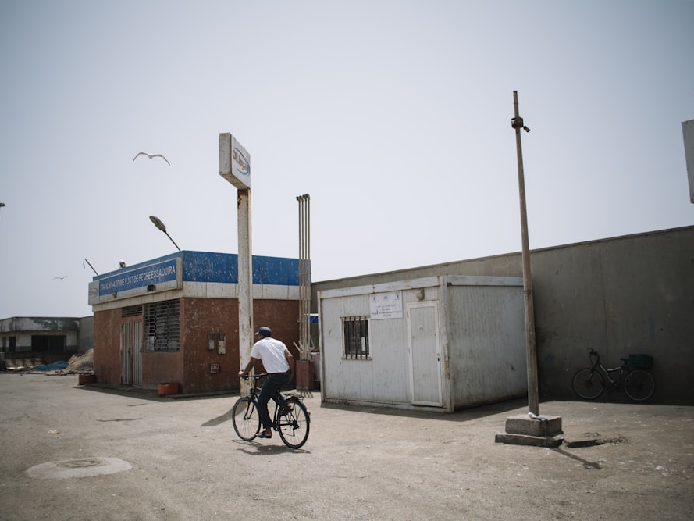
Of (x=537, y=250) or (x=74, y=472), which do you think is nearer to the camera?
(x=74, y=472)

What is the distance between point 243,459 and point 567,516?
4.62 meters

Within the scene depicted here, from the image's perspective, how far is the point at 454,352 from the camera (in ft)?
40.8

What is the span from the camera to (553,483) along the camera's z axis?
6379mm

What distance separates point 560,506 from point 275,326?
52.6 feet

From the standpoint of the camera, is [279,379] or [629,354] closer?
[279,379]

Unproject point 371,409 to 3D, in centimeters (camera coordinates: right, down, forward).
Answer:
(60, 361, 1352)

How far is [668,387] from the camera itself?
12806 mm

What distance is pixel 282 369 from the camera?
9.16 meters

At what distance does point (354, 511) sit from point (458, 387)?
24.0ft

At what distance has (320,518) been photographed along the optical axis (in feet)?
17.5

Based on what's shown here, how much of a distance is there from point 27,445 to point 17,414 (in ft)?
17.9

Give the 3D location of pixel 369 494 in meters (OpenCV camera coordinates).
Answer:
(0.25, 2.57, 6.15)

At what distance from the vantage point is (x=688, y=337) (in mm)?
12545

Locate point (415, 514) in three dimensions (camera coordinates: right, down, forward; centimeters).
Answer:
(66, 246, 542)

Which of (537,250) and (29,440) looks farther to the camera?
(537,250)

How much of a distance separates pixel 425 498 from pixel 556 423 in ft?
12.9

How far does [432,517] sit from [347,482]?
159cm

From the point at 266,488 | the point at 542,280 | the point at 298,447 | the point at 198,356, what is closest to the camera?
the point at 266,488

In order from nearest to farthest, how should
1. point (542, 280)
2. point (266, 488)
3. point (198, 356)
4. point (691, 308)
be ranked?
1. point (266, 488)
2. point (691, 308)
3. point (542, 280)
4. point (198, 356)

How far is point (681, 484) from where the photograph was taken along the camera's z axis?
6137 millimetres

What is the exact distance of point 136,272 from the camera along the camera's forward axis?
2210 cm

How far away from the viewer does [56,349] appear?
40964 mm
